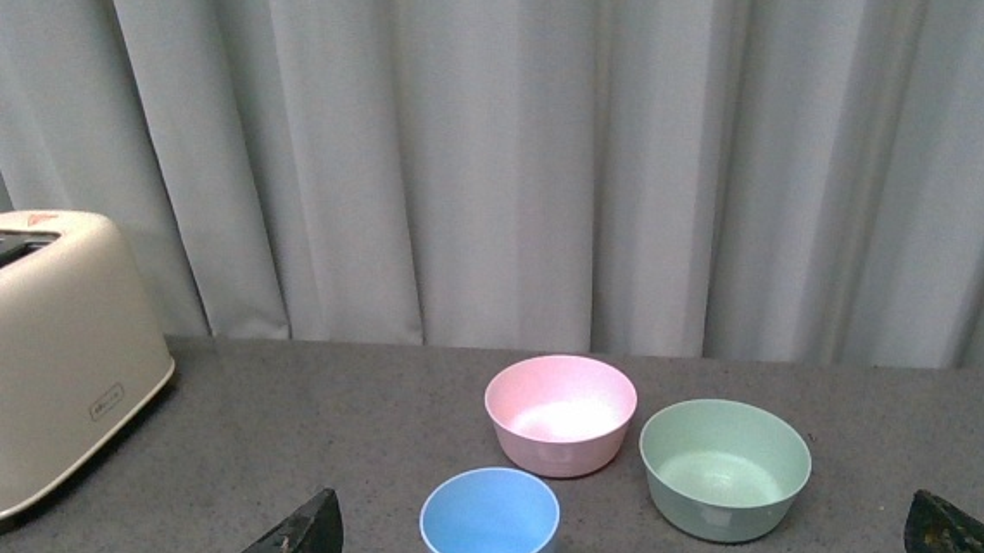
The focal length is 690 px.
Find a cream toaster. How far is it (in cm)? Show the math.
Location: (87, 358)
Edges: (87, 213), (87, 458)
Size in the image = 458 - 213 = 245 px
True size: about 19.7 cm
Distance from the camera = focal length * true size / size in the image = 690 * 19.7 / 245 = 55.5 cm
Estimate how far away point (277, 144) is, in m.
0.616
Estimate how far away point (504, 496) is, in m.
0.418
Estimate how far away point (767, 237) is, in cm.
65.0
